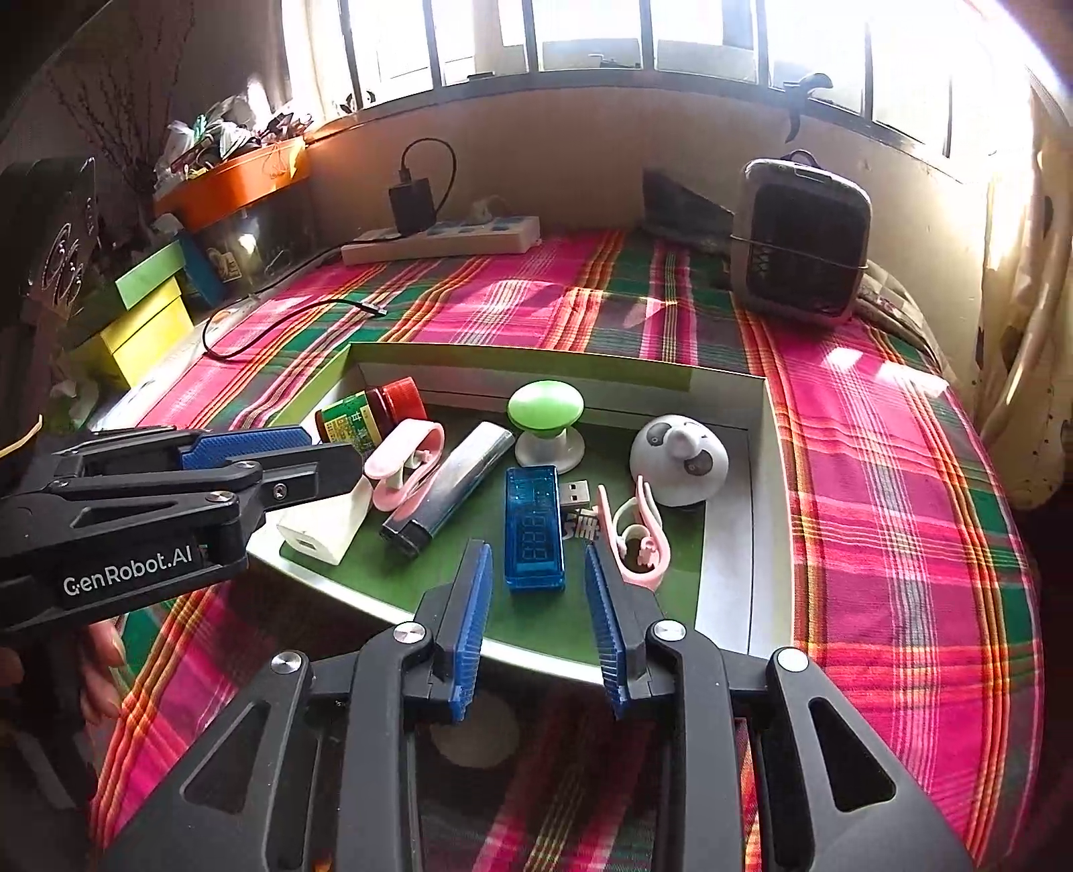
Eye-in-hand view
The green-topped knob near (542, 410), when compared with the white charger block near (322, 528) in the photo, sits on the right.
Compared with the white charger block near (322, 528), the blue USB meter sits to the right in the photo.
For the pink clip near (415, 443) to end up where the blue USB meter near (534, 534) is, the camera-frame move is 55 millimeters right, 35 millimeters down and 29 millimeters back.
